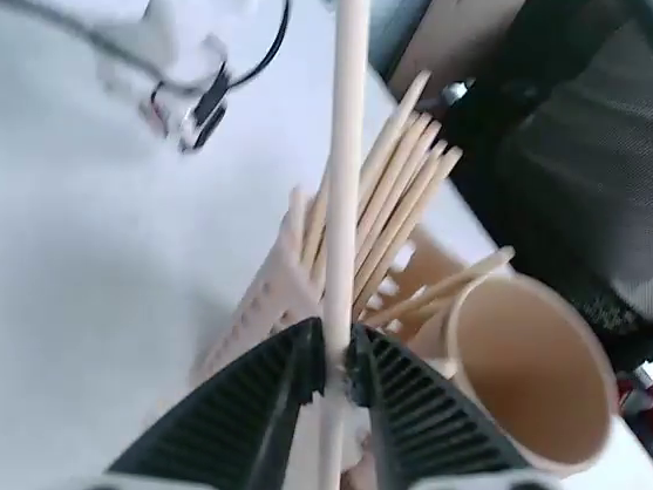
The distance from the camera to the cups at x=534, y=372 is twenty-four centimetres.
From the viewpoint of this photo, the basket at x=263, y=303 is twenty-three centimetres away.
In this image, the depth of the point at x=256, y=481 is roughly nine centimetres.
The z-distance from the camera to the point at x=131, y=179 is thirty-eight centimetres.
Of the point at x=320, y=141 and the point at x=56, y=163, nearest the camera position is the point at x=56, y=163.
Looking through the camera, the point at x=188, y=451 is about nine centimetres away.
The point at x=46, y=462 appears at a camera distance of twenty-seven centimetres.
